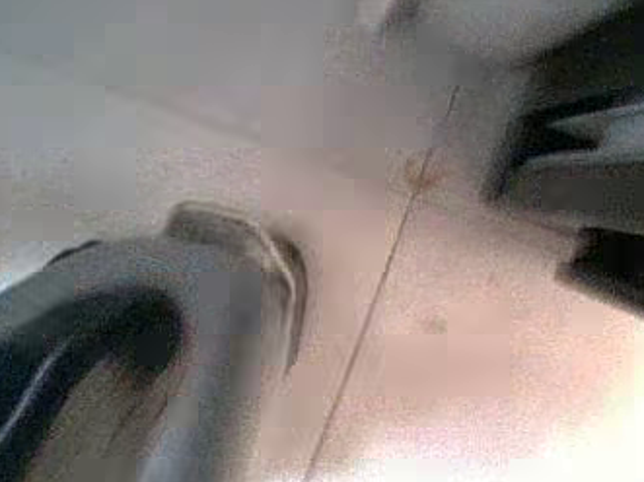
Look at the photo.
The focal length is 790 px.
How far does the spot at (0, 261) lie from the point of view of this shot? [centimeters] Just the number. Answer: 62.3
Do you think the spot at (493, 374) or the spot at (117, 413) is closer to the camera? Answer: spot at (117, 413)
Estimate the distance between the camera and the spot at (327, 407). [centimeters] Just the number. Answer: 63.5
